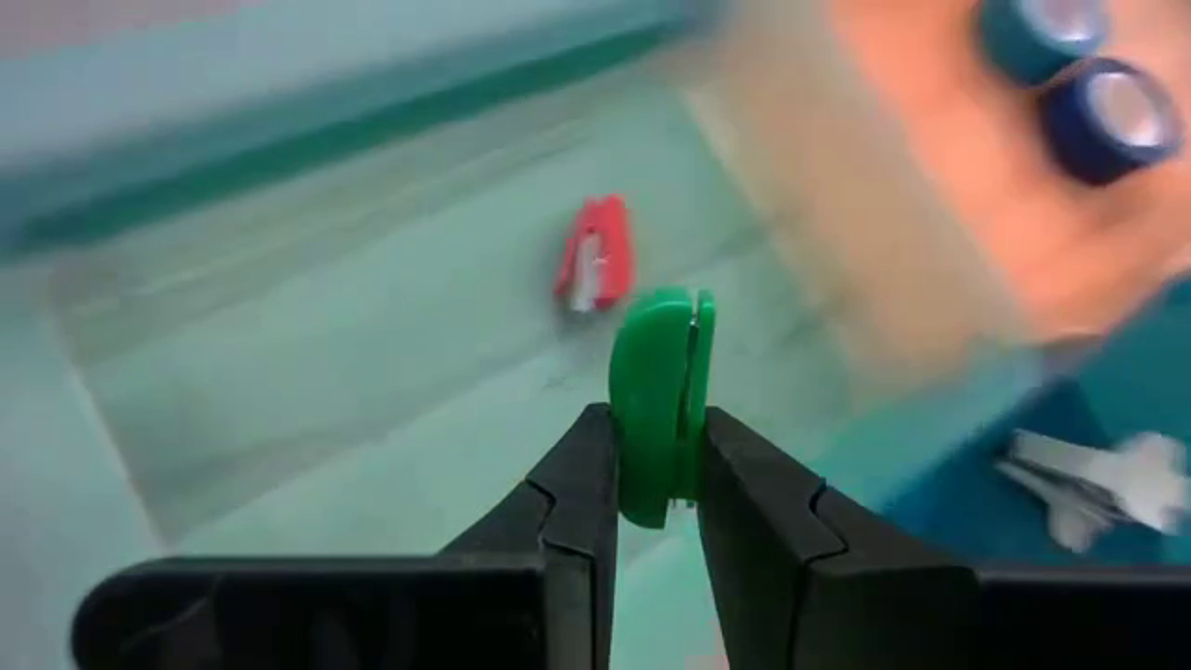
approx. length of the small green plastic staple remover near x=659, y=395 = 0.04m
lens-to-small green plastic staple remover near x=659, y=395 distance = 0.10m
Euclidean distance the small green plastic staple remover near x=659, y=395 to the pale green tray near x=335, y=389 = 0.13m
